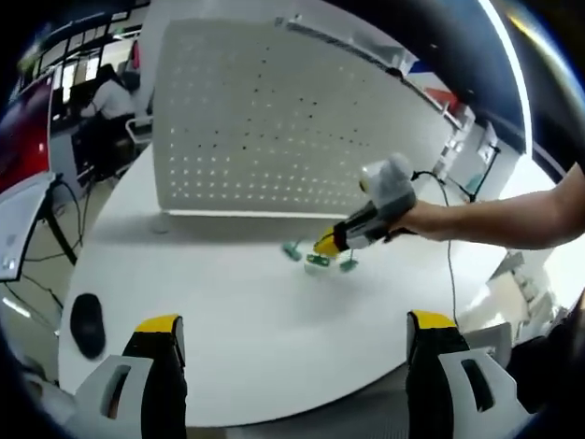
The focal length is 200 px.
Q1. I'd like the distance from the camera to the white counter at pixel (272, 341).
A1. 23.9 cm.

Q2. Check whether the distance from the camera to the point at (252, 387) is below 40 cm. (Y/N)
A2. Y.

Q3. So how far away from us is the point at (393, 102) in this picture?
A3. 32.7 cm.

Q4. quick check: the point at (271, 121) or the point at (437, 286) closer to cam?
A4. The point at (271, 121).

